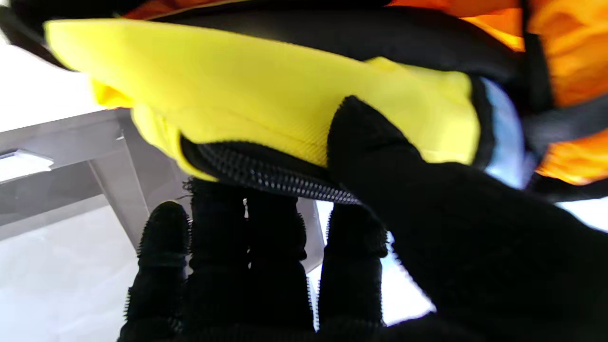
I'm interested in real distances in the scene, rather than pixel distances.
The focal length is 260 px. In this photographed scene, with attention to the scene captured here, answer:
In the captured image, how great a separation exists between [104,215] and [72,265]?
0.279ft

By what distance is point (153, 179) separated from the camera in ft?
1.486

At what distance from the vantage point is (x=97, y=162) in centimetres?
42.0

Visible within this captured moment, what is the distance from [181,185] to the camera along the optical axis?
477mm

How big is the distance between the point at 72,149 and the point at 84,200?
0.082 metres

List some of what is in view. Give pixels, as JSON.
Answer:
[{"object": "yellow panel", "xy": [267, 90]}]

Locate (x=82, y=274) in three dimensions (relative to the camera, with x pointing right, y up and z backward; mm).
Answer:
(-334, -163, -403)

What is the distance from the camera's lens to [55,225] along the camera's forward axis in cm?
39.3

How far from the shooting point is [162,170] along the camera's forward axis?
0.458 metres

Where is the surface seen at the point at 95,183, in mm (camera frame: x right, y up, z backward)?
(-324, -20, -418)

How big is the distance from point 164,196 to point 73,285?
18.4cm

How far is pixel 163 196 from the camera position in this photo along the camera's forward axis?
461 mm

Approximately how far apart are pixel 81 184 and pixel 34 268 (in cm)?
13.6

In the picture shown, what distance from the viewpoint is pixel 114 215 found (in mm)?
428

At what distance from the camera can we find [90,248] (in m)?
0.410
